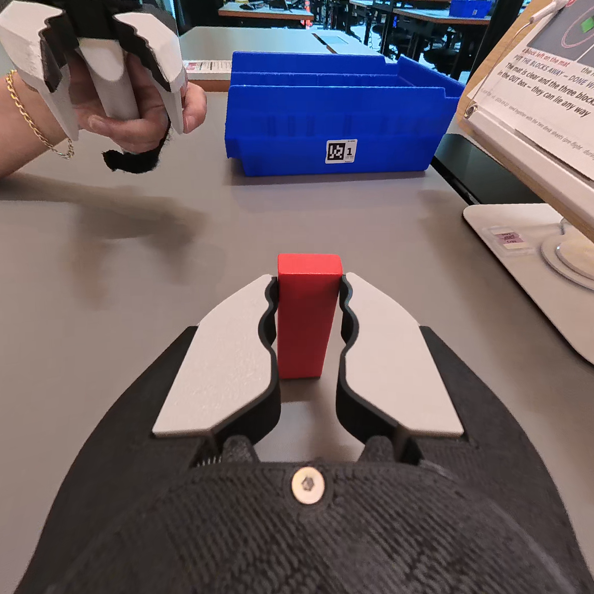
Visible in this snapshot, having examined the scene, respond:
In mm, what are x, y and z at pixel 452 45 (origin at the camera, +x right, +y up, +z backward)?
(1659, 2675, -2824)

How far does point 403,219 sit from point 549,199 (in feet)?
0.477

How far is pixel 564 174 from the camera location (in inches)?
6.13

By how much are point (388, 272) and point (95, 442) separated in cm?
24.0

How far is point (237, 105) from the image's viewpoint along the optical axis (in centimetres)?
30.2

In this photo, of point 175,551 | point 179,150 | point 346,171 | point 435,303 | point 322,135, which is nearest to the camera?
point 175,551

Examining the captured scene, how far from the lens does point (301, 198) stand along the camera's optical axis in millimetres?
340

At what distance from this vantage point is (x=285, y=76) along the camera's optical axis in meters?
0.445

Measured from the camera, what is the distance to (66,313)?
222mm

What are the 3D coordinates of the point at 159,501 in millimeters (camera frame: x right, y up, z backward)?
(-24, -35, -49)

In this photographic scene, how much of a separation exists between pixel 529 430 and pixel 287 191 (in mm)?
324

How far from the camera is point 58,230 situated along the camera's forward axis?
0.955ft

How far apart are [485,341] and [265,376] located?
0.202m

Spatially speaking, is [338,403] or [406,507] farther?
[338,403]

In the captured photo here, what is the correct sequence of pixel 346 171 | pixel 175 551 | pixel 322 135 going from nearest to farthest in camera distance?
pixel 175 551 < pixel 322 135 < pixel 346 171

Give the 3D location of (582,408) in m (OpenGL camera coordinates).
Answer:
(0.186, -0.073, -0.172)

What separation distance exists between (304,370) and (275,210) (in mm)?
211

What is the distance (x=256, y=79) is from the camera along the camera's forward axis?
0.444 m

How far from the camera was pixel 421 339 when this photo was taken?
87 mm

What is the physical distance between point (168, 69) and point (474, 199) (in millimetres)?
365

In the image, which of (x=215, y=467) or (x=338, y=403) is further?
(x=338, y=403)

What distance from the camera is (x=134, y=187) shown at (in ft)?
1.150
